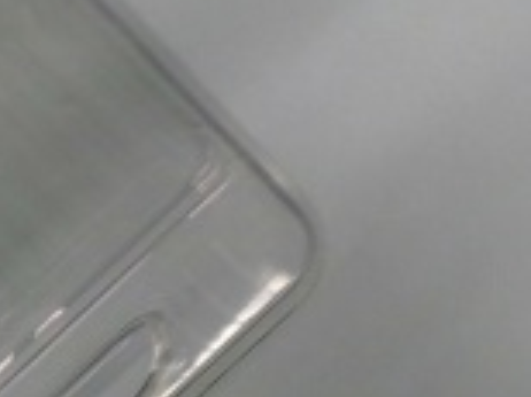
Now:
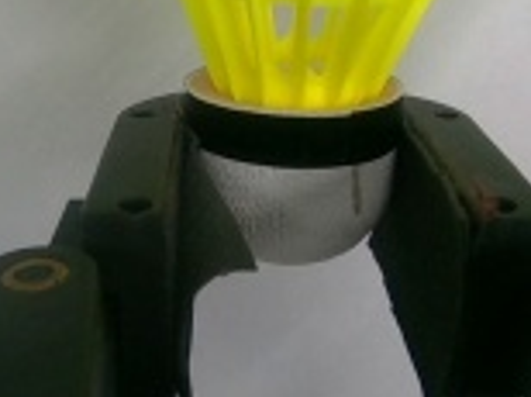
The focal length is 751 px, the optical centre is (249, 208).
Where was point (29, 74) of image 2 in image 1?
out of view
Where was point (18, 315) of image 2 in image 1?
on the gripper
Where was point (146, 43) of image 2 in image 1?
out of view
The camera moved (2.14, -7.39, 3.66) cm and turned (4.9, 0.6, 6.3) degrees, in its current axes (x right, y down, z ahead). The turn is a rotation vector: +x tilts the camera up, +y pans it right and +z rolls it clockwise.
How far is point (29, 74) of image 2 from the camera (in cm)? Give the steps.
Same point in image 1: out of view, so can't triangulate
Depth ~ 12.9 cm
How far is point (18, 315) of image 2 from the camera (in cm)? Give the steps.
Same point in image 1: it moves with the camera, so can't triangulate
Depth ~ 6.9 cm
